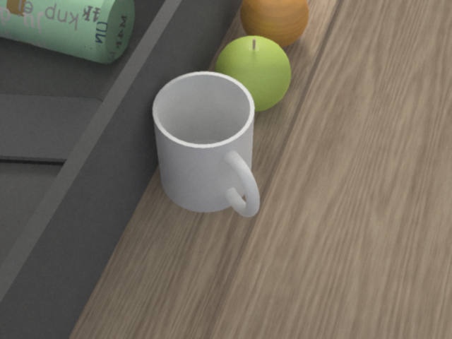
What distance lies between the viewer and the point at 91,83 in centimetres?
63.1

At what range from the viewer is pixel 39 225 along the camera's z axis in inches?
15.85

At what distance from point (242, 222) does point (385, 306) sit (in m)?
0.96

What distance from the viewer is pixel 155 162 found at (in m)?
0.57

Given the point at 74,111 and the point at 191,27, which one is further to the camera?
the point at 74,111

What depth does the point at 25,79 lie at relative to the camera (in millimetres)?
634

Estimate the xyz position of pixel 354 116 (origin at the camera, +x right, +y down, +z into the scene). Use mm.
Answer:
(320, -132, 1730)

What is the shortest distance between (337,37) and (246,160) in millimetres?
1447

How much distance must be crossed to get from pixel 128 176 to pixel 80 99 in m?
0.12

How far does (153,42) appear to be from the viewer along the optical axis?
1.623 ft

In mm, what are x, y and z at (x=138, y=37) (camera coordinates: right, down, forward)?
(-84, -127, 668)

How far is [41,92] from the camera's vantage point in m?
0.62

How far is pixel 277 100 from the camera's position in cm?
59.4

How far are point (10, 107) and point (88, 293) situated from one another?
0.20m

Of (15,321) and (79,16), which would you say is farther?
(79,16)

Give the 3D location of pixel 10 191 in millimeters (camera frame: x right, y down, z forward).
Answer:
(-173, 17, 560)

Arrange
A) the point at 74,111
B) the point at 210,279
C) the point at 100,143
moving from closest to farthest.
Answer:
the point at 100,143, the point at 210,279, the point at 74,111

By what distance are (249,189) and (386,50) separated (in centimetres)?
148.1

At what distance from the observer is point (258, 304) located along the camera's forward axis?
142.5 cm

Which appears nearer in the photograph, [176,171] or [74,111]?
[176,171]

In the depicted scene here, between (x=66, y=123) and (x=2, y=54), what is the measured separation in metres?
0.12

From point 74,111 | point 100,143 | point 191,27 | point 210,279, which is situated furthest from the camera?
point 74,111

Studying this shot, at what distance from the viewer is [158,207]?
0.55m
